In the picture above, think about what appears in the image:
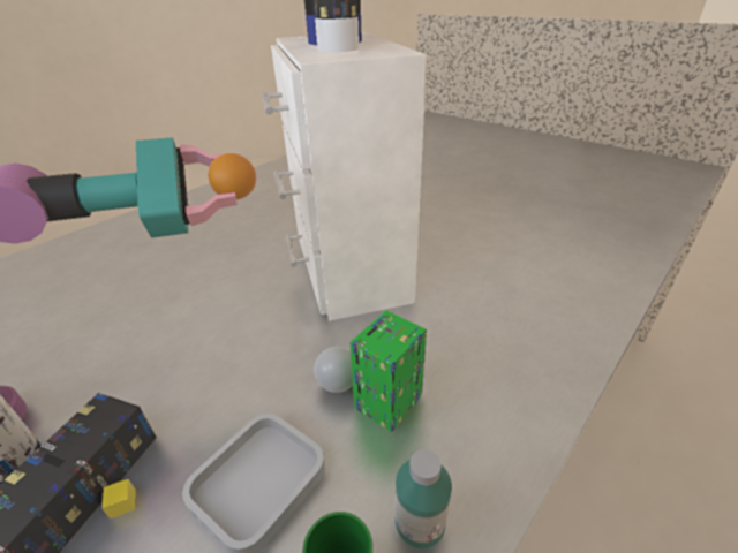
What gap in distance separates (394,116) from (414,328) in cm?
29.5

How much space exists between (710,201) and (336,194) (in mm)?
1356

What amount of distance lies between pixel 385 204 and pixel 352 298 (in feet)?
0.61

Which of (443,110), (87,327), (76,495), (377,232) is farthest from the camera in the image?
(443,110)

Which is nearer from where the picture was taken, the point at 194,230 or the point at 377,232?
the point at 377,232

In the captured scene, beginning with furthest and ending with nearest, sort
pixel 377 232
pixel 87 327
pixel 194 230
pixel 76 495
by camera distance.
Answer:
pixel 194 230 → pixel 87 327 → pixel 377 232 → pixel 76 495

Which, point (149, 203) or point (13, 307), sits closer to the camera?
point (149, 203)

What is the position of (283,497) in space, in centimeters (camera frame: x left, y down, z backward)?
(10.3, 26.5, -50.5)

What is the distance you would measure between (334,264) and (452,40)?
4.573 ft

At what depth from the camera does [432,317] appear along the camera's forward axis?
76.4cm

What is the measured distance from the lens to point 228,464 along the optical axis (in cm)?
54.0

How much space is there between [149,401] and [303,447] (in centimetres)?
25.7

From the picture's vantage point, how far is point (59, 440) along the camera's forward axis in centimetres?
50.0

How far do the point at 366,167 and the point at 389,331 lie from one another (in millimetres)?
244

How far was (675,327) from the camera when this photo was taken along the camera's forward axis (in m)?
1.78

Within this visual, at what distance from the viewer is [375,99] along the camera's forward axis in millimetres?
567

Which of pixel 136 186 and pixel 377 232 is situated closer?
pixel 136 186

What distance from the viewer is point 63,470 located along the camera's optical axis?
1.539 feet

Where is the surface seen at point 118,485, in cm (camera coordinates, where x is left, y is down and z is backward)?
(29.7, 24.8, -49.8)

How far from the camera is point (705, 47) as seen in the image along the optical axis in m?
1.20

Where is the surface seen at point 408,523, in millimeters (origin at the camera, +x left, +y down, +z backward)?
(-41, 255, -435)

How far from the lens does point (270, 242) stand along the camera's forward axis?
99.6cm

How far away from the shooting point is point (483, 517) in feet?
1.58
